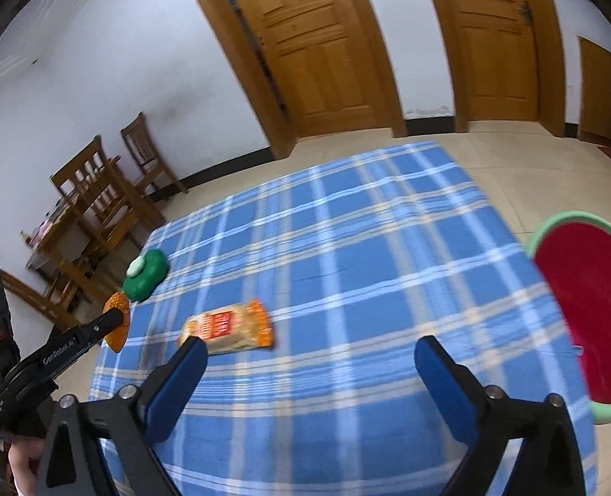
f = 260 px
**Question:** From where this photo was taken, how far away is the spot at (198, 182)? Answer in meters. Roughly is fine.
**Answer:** About 2.22 meters from the camera.

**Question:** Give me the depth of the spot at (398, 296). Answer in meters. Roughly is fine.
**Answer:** Approximately 0.19 meters.

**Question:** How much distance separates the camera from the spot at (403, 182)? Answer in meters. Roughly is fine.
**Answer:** 0.29 meters.

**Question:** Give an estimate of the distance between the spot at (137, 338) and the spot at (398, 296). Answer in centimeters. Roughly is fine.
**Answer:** Roughly 32 centimeters in a straight line.

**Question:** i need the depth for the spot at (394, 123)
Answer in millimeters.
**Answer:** The spot at (394, 123) sits about 1507 millimeters away.

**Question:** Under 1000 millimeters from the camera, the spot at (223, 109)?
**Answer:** nope

